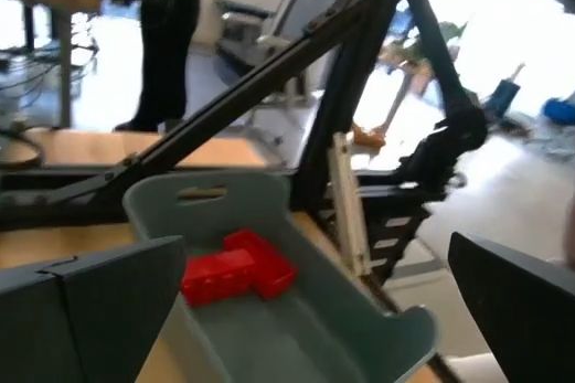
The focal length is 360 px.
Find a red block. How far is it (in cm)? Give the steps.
Pixel: (273, 273)
Opposite edges: (233, 233), (285, 291)
Size in the image = √((285 − 233)² + (291 − 233)²) = 78 px
Actual size ≈ 6.7 cm
Depth = focal length × actual size / size in the image = 360 × 6.7 / 78 = 30.9 cm
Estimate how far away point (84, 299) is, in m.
0.065
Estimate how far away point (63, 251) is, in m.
0.280
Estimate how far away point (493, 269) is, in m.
0.086
